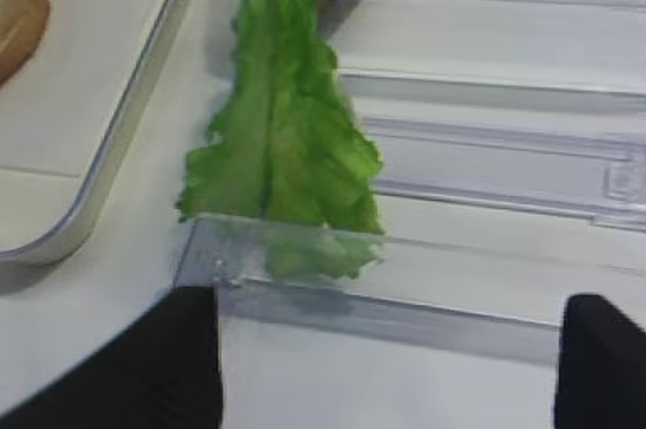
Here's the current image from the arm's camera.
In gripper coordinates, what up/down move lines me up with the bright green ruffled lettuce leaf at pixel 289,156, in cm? down 3.2
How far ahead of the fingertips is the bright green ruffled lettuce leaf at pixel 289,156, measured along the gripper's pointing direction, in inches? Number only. 6.1
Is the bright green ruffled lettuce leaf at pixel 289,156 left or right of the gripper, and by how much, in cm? left 3.7
